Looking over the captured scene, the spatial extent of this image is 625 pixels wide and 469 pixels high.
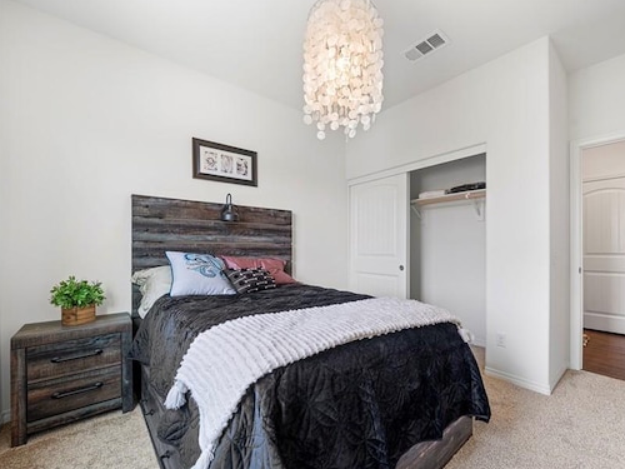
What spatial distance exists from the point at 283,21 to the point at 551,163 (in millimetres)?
2282

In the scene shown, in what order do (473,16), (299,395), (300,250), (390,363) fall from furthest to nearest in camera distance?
(300,250) > (473,16) > (390,363) > (299,395)

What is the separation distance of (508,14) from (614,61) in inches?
48.7

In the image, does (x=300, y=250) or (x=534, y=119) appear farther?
(x=300, y=250)

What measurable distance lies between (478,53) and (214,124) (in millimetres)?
2428

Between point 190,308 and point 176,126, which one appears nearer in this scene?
point 190,308

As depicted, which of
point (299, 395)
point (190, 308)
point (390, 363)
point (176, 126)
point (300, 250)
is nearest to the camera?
point (299, 395)

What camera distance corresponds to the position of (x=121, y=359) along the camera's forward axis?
214 centimetres

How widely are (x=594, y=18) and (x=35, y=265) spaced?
4.23 meters

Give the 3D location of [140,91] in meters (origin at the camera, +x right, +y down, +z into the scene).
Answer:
(-1.39, -1.16, 2.75)

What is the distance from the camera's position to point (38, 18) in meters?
2.39

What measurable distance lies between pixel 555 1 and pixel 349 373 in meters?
2.68

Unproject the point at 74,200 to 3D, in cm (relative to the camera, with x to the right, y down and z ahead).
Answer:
(-170, -23, 242)

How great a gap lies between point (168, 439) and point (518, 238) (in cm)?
265

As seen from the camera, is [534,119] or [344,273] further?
[344,273]

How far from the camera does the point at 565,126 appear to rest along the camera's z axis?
263 cm

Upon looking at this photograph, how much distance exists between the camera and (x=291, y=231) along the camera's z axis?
140 inches

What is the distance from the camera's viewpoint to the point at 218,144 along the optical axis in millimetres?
3109

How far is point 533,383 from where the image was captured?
7.35 feet

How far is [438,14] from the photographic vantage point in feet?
7.21

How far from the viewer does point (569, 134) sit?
106 inches

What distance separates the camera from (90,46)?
2558 millimetres

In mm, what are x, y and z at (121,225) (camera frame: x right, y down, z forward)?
(-1469, -59, 2581)
